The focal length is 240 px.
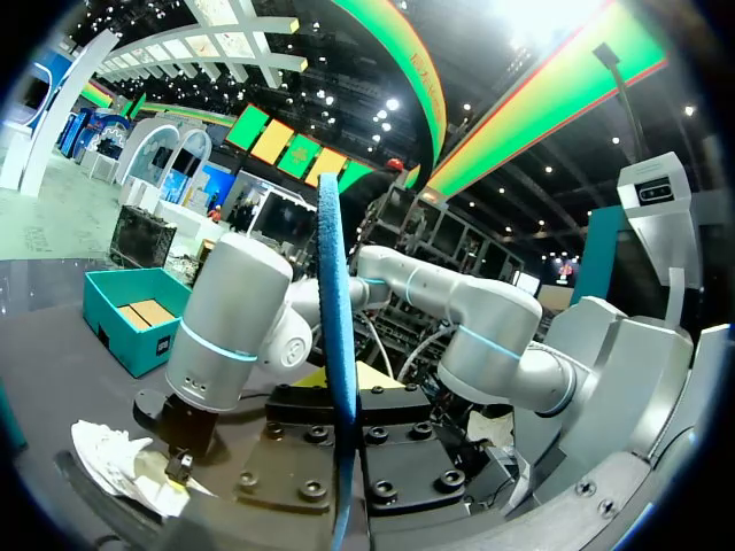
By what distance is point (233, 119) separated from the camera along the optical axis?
557.0cm

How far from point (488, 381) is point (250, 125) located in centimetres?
773.8

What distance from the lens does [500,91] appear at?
3009mm

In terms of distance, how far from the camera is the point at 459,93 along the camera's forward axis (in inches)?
144.03

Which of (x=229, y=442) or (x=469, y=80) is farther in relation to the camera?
(x=469, y=80)

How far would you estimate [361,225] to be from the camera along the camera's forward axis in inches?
102.58

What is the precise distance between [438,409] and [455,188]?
5.35 m

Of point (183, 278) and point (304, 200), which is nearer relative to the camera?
point (183, 278)

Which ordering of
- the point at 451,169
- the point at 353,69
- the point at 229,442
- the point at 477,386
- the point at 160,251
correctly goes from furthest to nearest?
the point at 451,169, the point at 353,69, the point at 160,251, the point at 229,442, the point at 477,386

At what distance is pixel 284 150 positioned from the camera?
623.2 cm

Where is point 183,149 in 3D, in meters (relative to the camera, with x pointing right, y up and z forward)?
(-3.999, 2.842, 3.911)

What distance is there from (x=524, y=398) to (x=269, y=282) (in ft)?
1.37

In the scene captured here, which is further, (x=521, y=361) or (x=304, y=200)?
(x=304, y=200)

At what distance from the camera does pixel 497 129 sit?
3442 mm

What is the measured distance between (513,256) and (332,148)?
611.8cm

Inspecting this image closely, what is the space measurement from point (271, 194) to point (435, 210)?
5202 mm

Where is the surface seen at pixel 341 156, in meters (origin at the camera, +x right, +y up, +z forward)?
(-0.510, 3.491, 6.608)

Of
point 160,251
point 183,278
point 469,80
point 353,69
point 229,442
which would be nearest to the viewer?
point 229,442

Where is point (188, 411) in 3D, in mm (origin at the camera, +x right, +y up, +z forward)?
(-194, -156, 193)

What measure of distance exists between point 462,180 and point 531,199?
2.10 m

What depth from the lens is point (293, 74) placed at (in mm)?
4476

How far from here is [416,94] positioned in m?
3.59

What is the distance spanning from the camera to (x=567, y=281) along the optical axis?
18.000ft
